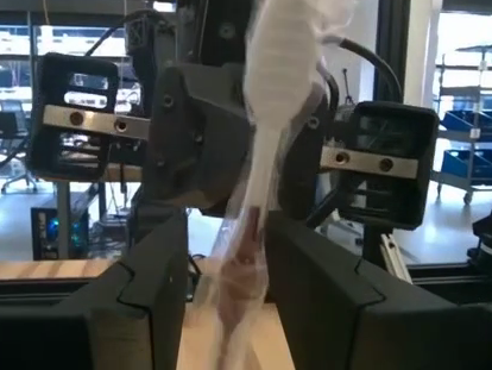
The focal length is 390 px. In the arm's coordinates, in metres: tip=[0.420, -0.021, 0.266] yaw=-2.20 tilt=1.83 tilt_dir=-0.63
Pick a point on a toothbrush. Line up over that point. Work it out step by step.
Toothbrush: pixel (283, 50)
Spot straight below the gripper: (229, 286)
Error right in the picture ≈ 0.008 m
Error up in the picture ≈ -0.025 m, ignoring height (the point only appears above the landing spot because of the viewpoint)
Picture right, in the arm's axes = (cos(yaw), sin(yaw)) = (cos(-2.20), sin(-2.20)) = (-0.589, -0.808)
Picture up, in the arm's axes = (-sin(yaw), cos(yaw)) = (0.808, -0.589)
Move = error right * picture right + error up * picture up = 0.008 * (-0.589, -0.808) + (-0.025) * (0.808, -0.589) = (-0.025, 0.008) m
Goal = tip + move = (0.420, -0.021) + (-0.025, 0.008) = (0.395, -0.013) m
Length of the move = sqrt((-0.025)^2 + 0.008^2) = 0.026 m
Lined up already (within 0.02 m)? 0.026 >= 0.02, so no
